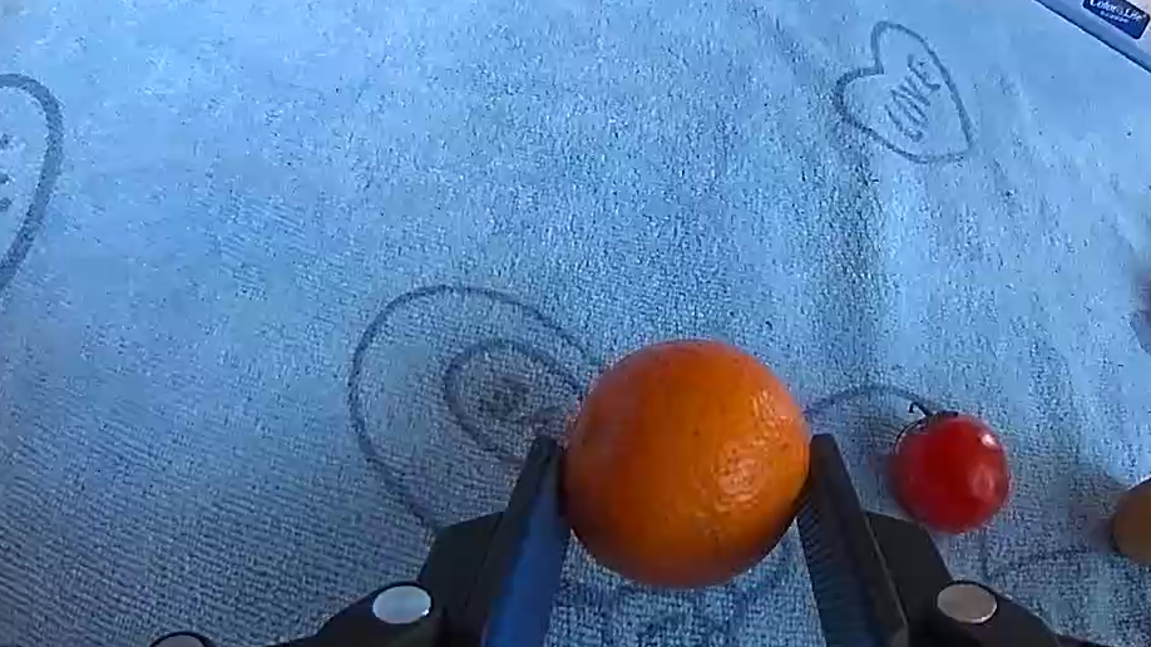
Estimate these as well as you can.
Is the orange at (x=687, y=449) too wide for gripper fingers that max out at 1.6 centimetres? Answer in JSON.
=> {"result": true}
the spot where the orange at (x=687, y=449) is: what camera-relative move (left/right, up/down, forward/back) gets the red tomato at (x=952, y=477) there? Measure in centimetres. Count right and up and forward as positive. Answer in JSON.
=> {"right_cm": -5.7, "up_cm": 2.1, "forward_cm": -5.4}
